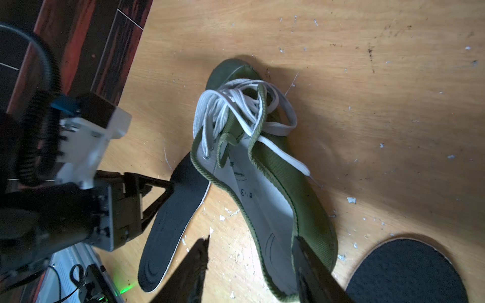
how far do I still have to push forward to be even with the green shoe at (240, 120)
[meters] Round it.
That'd be 0.07 meters.
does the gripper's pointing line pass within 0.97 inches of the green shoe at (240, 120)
No
